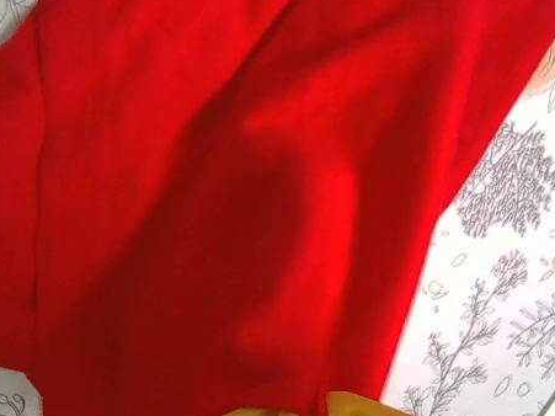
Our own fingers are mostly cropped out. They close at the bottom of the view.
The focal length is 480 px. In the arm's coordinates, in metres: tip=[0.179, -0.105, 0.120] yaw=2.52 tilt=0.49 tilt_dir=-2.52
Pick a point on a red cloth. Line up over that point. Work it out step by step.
Red cloth: pixel (217, 188)
Spot straight below the gripper: (270, 322)
Error right in the image ≈ -0.020 m
Error up in the image ≈ 0.052 m
Image right, in the arm's axes = (cos(yaw), sin(yaw)) = (cos(2.52), sin(2.52)) = (-0.813, 0.582)
Image up, in the arm's axes = (-sin(yaw), cos(yaw)) = (-0.582, -0.813)
Move = error right · image right + error up · image up = -0.020 · (-0.813, 0.582) + 0.052 · (-0.582, -0.813) = (-0.014, -0.054) m
Target = tip + move = (0.179, -0.105) + (-0.014, -0.054) = (0.165, -0.159) m
Length of the move = √((-0.014)² + (-0.054)²) = 0.056 m
Lined up before moving (within 0.02 m)? 0.056 ≥ 0.02, so no
